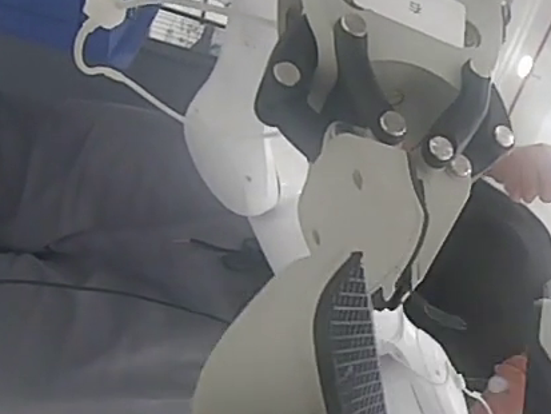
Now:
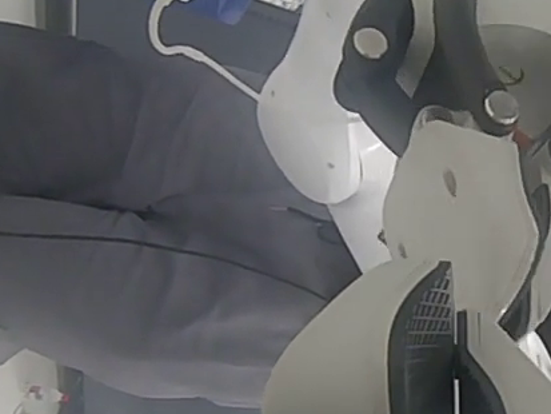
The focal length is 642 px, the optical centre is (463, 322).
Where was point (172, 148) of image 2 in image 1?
[70, 189]
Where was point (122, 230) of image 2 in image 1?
[22, 273]
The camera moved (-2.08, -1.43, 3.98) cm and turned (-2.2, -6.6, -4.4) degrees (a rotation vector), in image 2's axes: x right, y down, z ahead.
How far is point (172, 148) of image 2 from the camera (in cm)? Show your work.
Match in image 1: (70, 189)
Lens distortion: too large to triangulate
Estimated depth ≈ 72.2 cm
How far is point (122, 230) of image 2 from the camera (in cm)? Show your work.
Match in image 1: (22, 273)
Lens distortion: too large to triangulate
Estimated depth ≈ 69.1 cm
